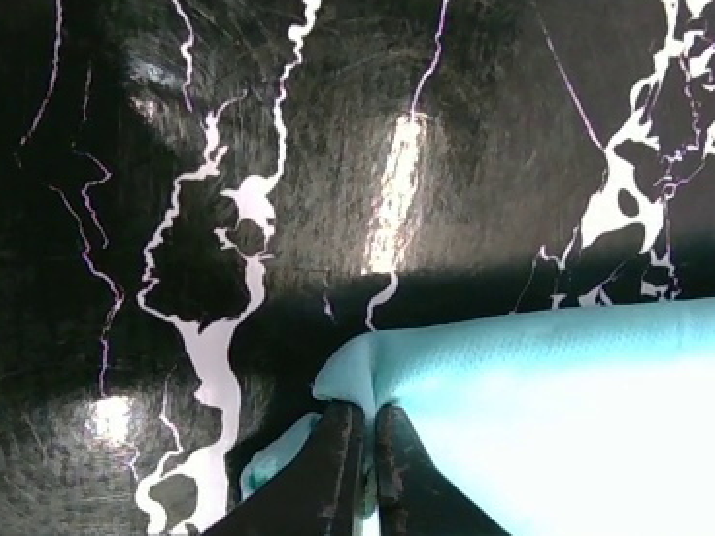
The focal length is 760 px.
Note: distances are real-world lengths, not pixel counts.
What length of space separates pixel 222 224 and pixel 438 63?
0.050 m

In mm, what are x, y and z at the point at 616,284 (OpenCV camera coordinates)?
(66, 4, 190)

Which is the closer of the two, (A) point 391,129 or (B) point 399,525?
(B) point 399,525

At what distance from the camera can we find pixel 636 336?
0.174 m

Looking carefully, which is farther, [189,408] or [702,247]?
[702,247]

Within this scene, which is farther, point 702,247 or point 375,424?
point 702,247

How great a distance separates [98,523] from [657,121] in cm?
15.0

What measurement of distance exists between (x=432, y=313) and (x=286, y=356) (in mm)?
35

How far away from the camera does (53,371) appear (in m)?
0.134

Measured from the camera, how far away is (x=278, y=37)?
0.426 feet

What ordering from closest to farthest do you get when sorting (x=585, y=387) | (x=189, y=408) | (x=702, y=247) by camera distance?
(x=189, y=408)
(x=585, y=387)
(x=702, y=247)

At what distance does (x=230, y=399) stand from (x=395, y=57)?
73 millimetres

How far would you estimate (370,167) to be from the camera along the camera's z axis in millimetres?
147

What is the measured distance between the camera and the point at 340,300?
155mm

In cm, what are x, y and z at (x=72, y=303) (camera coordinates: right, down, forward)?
(-4.9, 0.6, 13.1)

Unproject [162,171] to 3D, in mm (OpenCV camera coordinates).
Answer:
(-33, -16, 130)

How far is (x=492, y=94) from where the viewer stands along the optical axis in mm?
153

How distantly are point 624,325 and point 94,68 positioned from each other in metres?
0.124

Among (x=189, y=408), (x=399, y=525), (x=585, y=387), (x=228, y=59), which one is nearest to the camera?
(x=399, y=525)

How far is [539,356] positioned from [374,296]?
0.128ft

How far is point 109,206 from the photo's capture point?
0.128m

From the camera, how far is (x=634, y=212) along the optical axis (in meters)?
0.183

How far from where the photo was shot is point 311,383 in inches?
6.28
